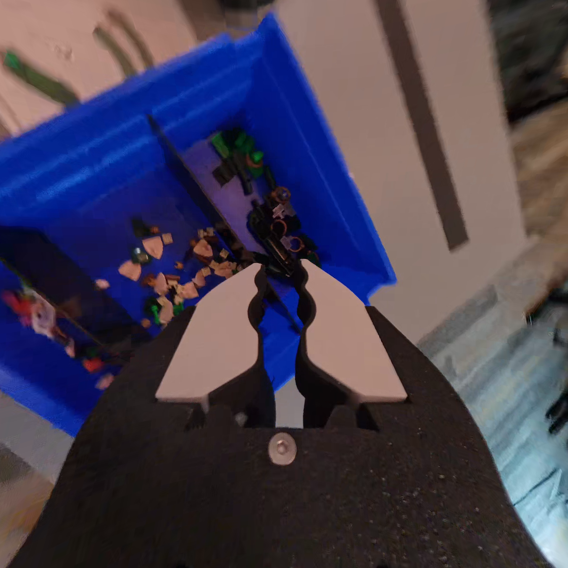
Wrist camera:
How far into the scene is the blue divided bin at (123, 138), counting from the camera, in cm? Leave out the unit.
15.4

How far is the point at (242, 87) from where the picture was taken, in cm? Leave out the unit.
18.9

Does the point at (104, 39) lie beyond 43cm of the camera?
no

